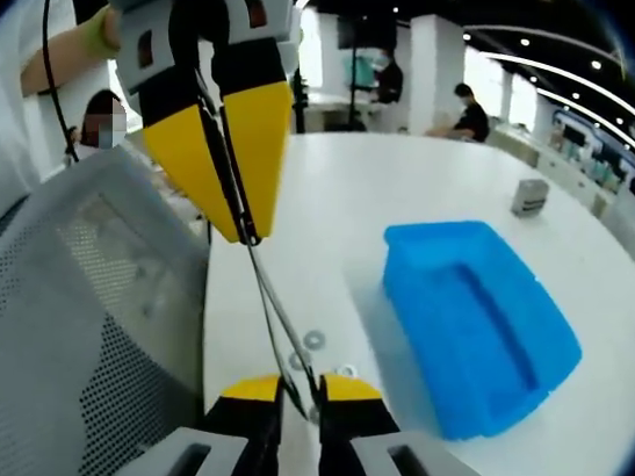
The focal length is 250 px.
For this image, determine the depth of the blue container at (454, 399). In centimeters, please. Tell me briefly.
From where the picture was taken, the blue container at (454, 399) is about 10.1 centimetres away.
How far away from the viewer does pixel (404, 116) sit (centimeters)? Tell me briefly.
Measured from the camera, pixel (404, 116) is 387.1 centimetres away.
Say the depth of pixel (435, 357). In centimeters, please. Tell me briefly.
The distance from the camera to pixel (435, 357) is 12.7 centimetres.
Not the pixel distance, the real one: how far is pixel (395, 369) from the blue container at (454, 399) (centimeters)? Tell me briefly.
Measured point to point, pixel (395, 369) and the blue container at (454, 399) are 5.3 centimetres apart.
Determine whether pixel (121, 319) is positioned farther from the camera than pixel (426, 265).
No.
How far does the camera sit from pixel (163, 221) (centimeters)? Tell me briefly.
Pixel (163, 221) has a depth from the camera of 20.6 centimetres.
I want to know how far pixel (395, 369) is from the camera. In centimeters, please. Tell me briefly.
Measured from the camera, pixel (395, 369) is 14.8 centimetres away.
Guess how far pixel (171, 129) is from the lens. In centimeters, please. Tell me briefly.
Looking through the camera, pixel (171, 129) is about 5.9 centimetres away.
